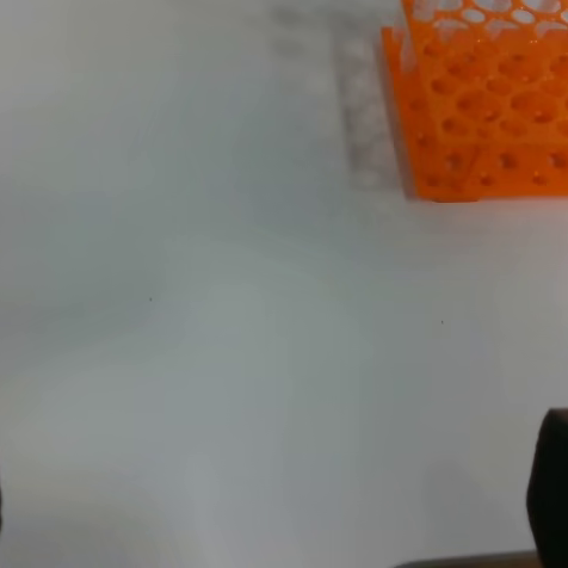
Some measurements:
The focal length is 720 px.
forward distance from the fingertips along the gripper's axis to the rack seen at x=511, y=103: 340 millimetres
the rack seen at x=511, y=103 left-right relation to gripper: right
